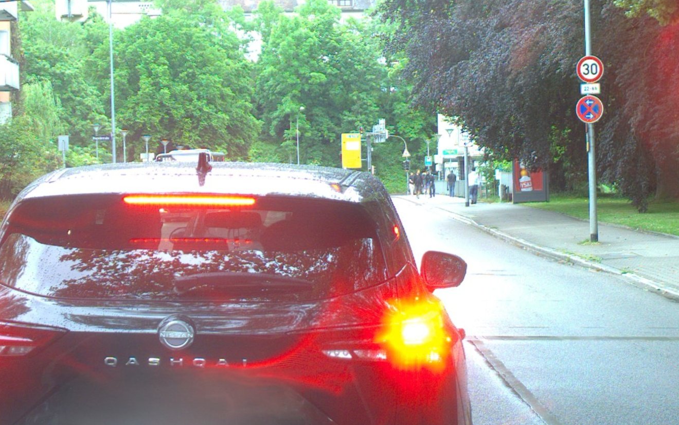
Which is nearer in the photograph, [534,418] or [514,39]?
[534,418]

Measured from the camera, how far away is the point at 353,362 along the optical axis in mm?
5177

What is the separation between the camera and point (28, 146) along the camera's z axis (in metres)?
63.8

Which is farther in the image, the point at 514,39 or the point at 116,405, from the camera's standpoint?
the point at 514,39

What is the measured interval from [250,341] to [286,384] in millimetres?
164

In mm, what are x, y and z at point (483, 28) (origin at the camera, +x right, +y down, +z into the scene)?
(4767, -6057, 58451)

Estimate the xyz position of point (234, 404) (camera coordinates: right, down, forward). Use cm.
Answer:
(-31, 55, 512)

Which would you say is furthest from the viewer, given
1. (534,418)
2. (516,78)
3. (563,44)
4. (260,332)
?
(516,78)

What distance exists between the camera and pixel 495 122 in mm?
61903

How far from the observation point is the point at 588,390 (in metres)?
13.4

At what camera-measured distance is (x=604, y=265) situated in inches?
1259

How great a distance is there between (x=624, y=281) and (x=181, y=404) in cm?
2255

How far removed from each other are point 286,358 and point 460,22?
175ft

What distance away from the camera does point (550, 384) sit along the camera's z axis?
45.1ft

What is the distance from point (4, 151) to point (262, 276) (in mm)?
61620

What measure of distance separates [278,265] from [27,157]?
60625 mm

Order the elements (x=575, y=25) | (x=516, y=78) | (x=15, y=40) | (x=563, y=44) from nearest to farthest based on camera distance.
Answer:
(x=575, y=25), (x=563, y=44), (x=516, y=78), (x=15, y=40)

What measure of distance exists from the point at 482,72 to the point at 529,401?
143 feet

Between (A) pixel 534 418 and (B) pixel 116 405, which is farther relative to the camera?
(A) pixel 534 418

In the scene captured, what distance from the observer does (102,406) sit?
5114 millimetres

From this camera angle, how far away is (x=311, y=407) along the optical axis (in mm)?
5118

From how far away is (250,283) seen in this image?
5.20m

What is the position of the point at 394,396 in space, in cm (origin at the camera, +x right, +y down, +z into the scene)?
(16, 54, 519)
